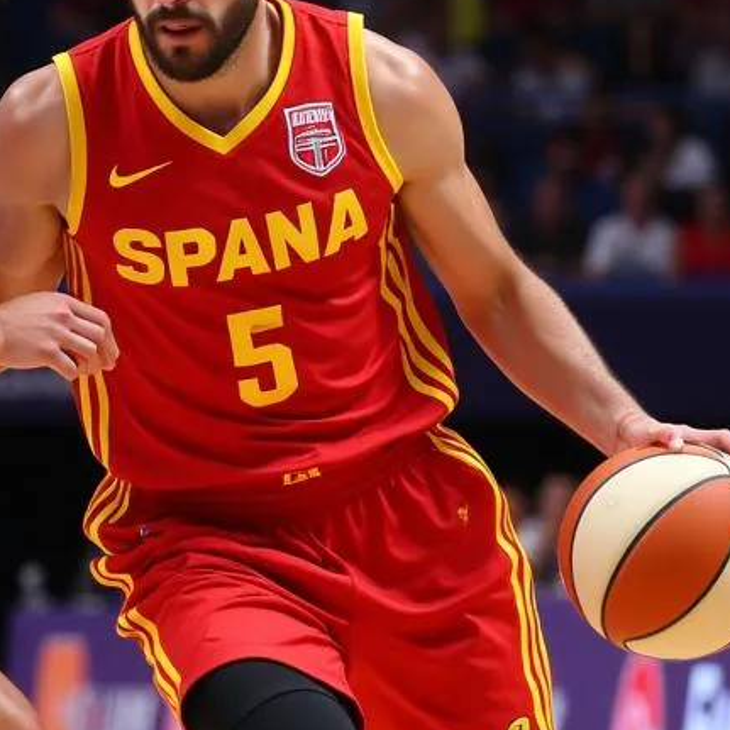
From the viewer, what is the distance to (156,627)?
16.6 feet

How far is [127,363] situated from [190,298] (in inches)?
6.0

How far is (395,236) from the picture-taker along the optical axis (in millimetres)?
5380

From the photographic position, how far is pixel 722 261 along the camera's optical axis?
59.9 ft

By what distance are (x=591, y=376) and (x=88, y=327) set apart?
0.98m

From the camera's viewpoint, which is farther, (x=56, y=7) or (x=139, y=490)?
(x=56, y=7)

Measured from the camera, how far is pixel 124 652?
1530 centimetres

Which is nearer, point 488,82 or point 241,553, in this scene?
point 241,553

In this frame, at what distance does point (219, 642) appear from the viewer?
488cm

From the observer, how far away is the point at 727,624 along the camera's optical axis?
16.9ft

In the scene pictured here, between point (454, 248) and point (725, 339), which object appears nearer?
point (454, 248)

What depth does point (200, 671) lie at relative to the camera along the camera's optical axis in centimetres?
485

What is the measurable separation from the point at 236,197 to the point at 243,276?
129 millimetres

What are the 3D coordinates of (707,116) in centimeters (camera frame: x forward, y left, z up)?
(1922, -200, 146)

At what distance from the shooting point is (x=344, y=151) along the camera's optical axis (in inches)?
206

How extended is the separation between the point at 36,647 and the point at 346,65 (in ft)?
38.3

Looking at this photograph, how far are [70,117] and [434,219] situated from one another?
61cm

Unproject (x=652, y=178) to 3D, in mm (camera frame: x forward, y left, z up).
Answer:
(18243, -1604, 1037)

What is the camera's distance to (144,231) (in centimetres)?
520

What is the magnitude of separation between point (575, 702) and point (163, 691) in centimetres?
770

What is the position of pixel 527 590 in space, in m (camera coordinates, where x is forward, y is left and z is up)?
(5.31, -0.27, -0.37)
